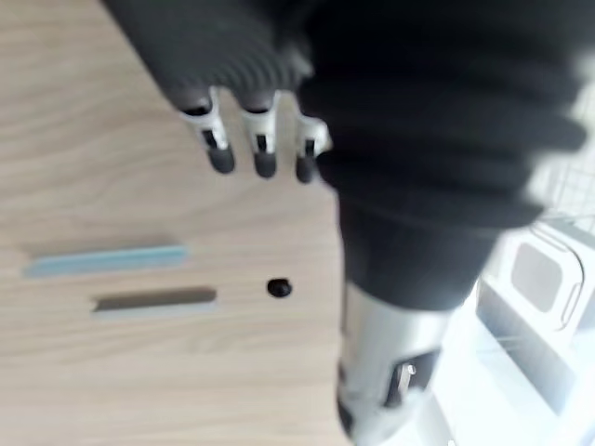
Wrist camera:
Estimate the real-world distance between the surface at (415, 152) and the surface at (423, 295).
Somewhere around 0.031 m.
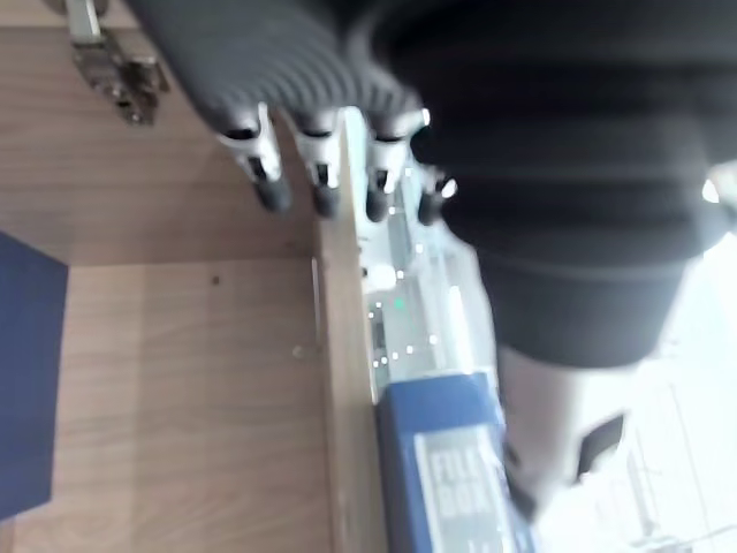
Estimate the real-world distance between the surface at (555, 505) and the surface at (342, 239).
Somewhere around 0.113 m.
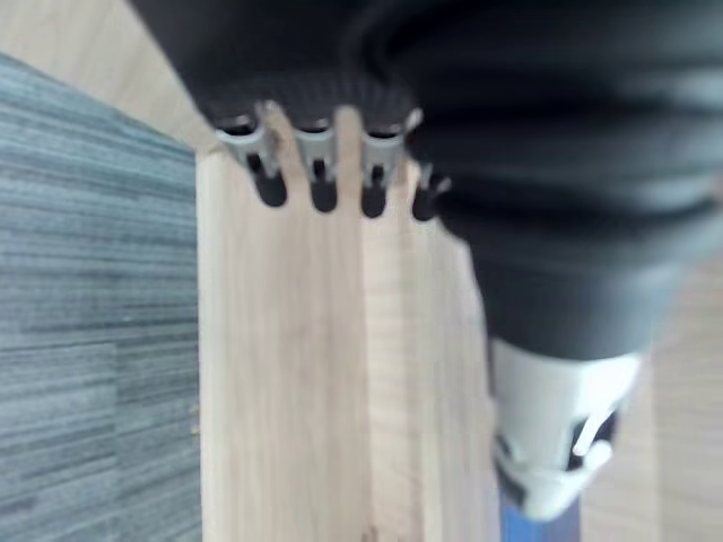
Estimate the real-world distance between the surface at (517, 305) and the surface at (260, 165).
Somewhere around 0.097 m.
